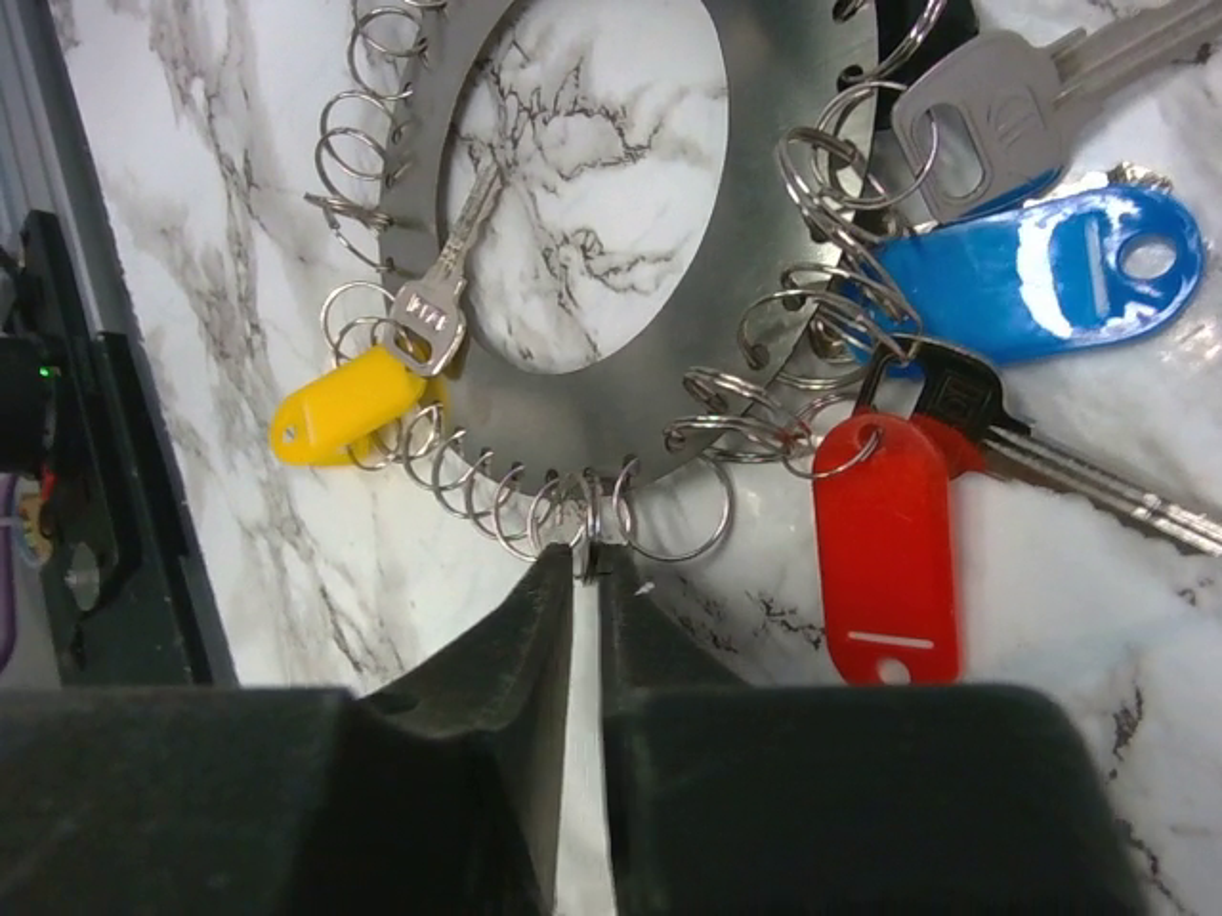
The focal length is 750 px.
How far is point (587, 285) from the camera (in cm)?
16.4
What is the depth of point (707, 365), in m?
0.137
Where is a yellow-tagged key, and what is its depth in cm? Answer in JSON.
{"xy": [371, 390], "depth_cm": 18.9}
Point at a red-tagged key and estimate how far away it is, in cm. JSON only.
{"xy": [881, 510], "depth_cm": 11.9}
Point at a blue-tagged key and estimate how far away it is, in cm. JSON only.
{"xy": [1066, 275], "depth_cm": 10.5}
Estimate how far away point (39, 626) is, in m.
0.386
